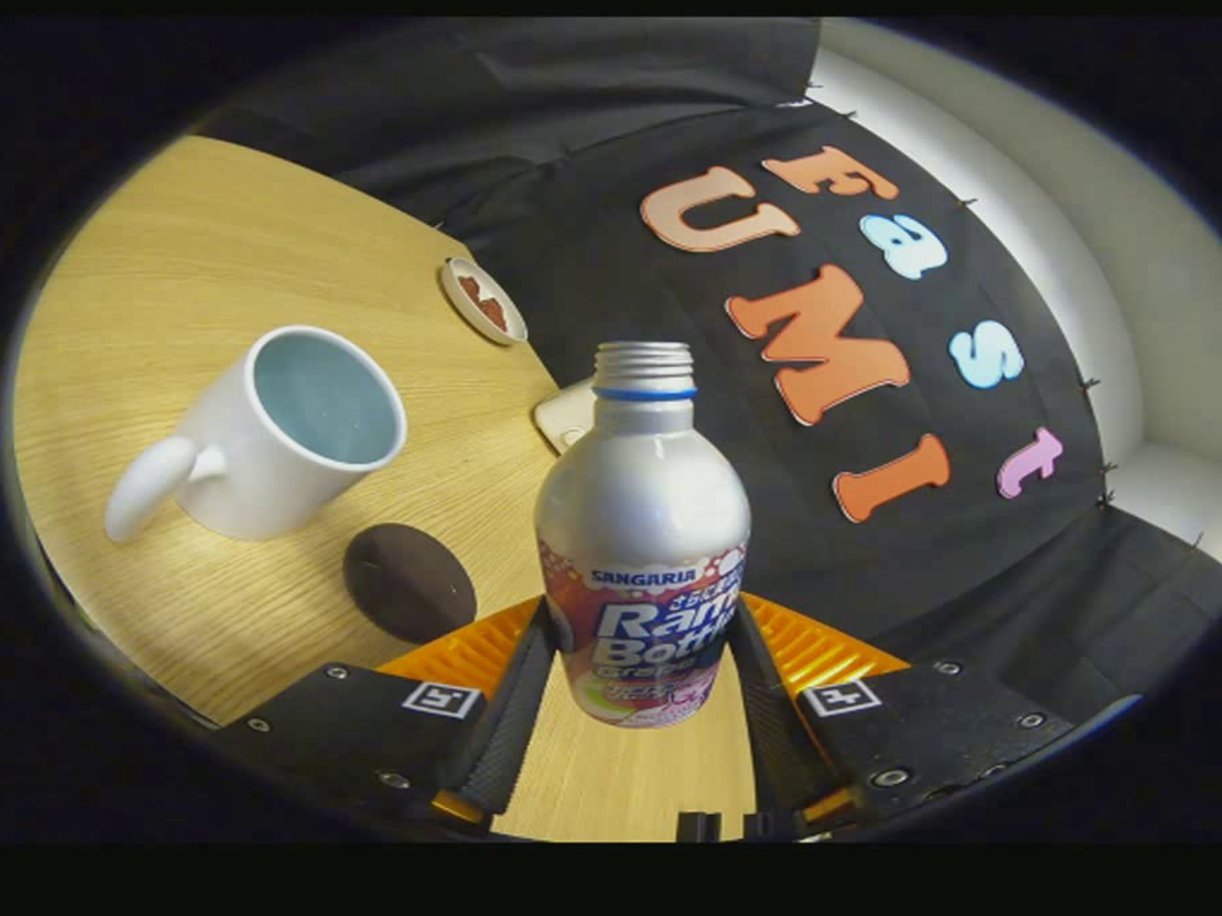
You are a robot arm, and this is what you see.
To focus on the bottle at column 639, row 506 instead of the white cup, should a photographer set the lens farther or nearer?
nearer
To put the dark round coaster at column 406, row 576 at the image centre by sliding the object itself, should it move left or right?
right
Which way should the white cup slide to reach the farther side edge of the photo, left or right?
right
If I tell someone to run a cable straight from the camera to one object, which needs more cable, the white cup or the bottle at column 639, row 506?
the white cup
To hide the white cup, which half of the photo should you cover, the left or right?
left
